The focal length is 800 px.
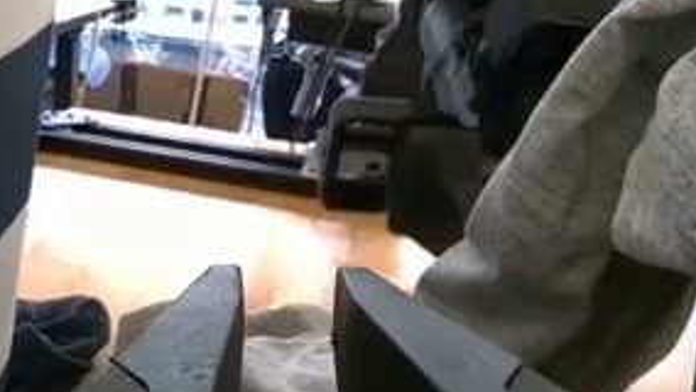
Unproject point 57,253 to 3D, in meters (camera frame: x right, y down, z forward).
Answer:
(-0.229, 0.046, 0.600)

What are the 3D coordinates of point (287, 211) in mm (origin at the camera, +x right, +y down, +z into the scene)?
(-60, 15, 767)

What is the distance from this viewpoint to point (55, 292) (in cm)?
54.0

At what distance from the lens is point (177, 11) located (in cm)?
340.0

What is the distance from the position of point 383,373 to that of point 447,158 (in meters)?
0.27

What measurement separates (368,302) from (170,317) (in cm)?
2.2

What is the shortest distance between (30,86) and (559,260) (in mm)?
179

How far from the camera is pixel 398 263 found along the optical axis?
69.7cm

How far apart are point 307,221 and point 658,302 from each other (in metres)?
0.48

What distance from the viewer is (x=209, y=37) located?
3.44 m

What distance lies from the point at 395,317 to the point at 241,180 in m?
0.74

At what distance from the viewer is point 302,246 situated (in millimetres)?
697

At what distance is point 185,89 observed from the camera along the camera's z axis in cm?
348.7

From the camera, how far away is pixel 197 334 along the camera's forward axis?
0.08 meters

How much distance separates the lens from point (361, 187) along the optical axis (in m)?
0.37

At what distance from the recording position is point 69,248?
614mm

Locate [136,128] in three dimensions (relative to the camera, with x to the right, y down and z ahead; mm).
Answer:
(-250, -79, 907)

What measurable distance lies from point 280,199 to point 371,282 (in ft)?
2.29
